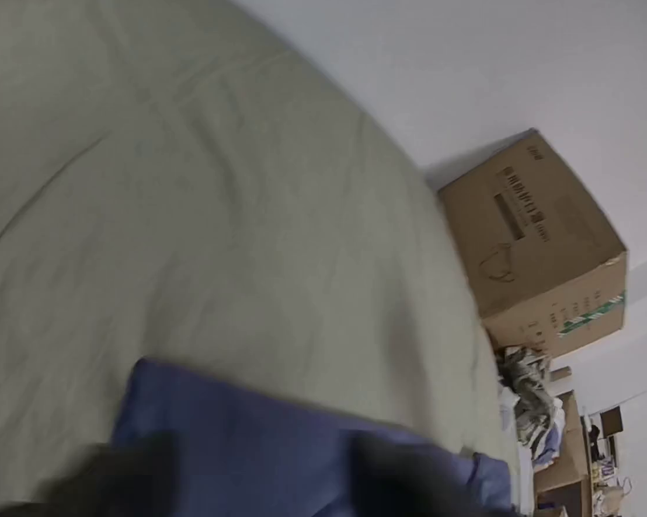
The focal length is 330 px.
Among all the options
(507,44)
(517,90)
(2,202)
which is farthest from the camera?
(517,90)

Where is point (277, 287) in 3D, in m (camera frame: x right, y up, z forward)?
(-0.039, -0.025, 0.278)

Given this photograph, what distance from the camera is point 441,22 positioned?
0.81 meters

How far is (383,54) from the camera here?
2.956 ft

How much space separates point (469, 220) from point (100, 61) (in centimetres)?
114.3

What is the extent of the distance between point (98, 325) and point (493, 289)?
39.65 inches

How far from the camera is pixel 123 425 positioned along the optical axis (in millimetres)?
133

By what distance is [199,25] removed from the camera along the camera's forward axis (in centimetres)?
45.5

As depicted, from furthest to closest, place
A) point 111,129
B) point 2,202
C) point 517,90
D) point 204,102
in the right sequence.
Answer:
point 517,90 > point 204,102 > point 111,129 > point 2,202

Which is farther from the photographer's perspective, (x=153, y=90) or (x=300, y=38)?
(x=300, y=38)

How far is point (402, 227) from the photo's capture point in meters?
0.65

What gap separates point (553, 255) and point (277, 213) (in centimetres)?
88.1

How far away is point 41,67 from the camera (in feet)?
0.60

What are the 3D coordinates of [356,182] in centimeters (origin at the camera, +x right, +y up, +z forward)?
(5.8, 12.9, 56.1)

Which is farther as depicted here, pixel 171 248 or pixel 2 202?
pixel 171 248

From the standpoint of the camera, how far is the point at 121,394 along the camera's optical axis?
5.58 inches

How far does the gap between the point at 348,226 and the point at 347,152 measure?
234 millimetres

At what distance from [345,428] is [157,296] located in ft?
0.59

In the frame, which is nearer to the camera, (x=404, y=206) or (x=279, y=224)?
(x=279, y=224)

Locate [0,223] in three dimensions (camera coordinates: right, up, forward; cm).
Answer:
(-17.8, 2.5, 12.3)

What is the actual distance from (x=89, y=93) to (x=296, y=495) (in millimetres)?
361

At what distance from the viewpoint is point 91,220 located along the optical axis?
6.82 inches

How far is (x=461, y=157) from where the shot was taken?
46.79 inches
